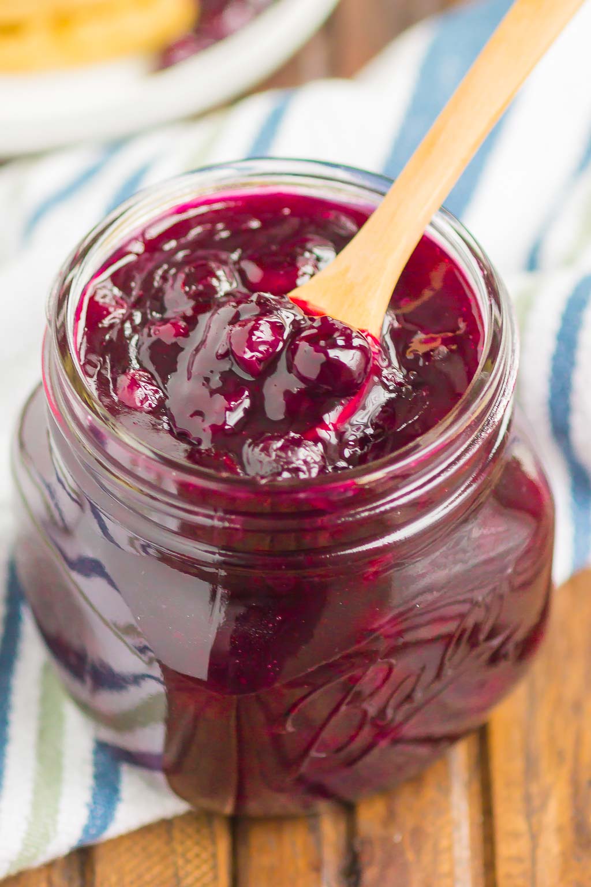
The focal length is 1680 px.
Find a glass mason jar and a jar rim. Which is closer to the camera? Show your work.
Glass mason jar: at (284, 564), depth ≈ 25.5 cm
Jar rim: at (291, 175), depth ≈ 29.9 cm
Depths: 25.5 < 29.9
Closer: glass mason jar
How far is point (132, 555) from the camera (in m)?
0.268
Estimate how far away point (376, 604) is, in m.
0.264
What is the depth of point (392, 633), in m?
0.268
